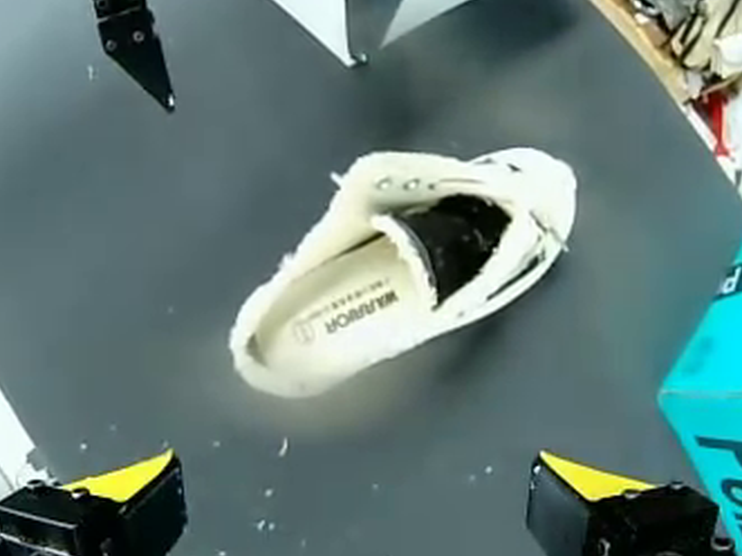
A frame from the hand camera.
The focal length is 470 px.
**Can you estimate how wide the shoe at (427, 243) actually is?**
About 9.7 cm across.

